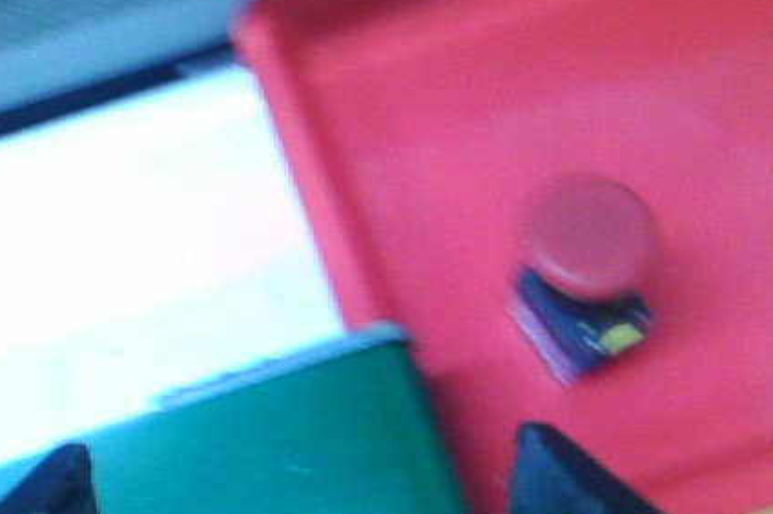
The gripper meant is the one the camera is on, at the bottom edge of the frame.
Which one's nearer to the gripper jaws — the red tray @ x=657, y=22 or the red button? The red button.
